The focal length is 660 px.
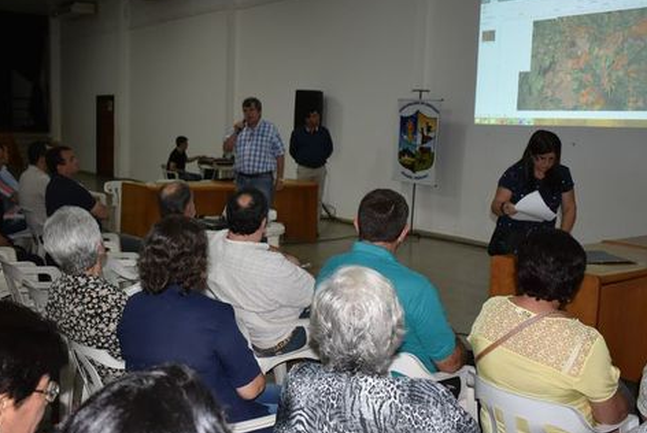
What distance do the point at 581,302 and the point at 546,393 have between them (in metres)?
1.34

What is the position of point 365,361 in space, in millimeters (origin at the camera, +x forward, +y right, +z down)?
(1489, 94, 325)

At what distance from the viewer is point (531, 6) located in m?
6.79

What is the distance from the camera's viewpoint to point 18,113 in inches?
675

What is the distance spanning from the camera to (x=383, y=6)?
27.9 feet

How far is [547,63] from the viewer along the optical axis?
21.9 ft

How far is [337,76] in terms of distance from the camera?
30.5ft

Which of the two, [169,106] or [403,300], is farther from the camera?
[169,106]

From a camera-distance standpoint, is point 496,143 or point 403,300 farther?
point 496,143

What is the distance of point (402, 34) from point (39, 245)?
528 centimetres

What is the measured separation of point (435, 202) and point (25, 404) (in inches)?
287

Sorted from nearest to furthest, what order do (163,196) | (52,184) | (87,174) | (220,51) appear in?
(163,196)
(52,184)
(220,51)
(87,174)

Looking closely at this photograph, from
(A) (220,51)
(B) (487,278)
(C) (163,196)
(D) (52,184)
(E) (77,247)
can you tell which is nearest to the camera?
(E) (77,247)

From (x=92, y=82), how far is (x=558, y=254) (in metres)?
15.1

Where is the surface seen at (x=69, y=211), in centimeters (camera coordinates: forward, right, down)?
(259, -100, -2)

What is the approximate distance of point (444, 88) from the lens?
7.91m

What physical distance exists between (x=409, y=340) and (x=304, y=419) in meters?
0.89

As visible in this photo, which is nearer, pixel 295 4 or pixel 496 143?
pixel 496 143

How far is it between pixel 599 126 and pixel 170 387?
252 inches

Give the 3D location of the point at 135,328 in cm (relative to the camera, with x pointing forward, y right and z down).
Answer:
(195, -56, 33)

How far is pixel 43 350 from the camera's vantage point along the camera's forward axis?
1.16m

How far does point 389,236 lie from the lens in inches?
96.3

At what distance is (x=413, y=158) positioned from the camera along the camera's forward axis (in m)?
7.97
